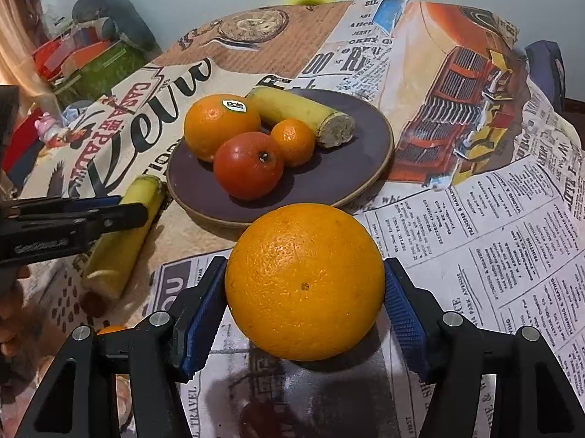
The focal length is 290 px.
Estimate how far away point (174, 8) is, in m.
1.12
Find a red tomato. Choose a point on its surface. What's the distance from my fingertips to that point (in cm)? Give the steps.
Where the fingertips would meet: at (305, 272), depth ≈ 12.9 cm
Red tomato: at (249, 166), depth ≈ 17.8 cm
Forward = object depth − fingertip depth = 17.8 − 12.9 = 4.9 cm
Right of the fingertips ≈ -3.6 cm
Down from the fingertips ≈ -5.4 cm
Straight-line distance = √(forward² + right² + down²) = √(4.9² + (-3.6)² + (-5.4)²) = 8.1 cm
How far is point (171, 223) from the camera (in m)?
0.21
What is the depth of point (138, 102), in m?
0.37
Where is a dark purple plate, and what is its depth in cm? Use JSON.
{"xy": [353, 165], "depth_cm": 20.8}
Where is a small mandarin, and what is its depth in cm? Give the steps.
Pixel: (294, 141)
Edges: (284, 120), (307, 162)
Apparent size = √((307 − 284)² + (162 − 120)²) = 48 px
Actual size ≈ 3.6 cm
Distance from the camera = focal length × actual size ÷ apparent size = 290 × 3.6 ÷ 48 = 21.8 cm
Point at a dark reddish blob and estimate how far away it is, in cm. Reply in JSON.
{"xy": [261, 427], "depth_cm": 10.6}
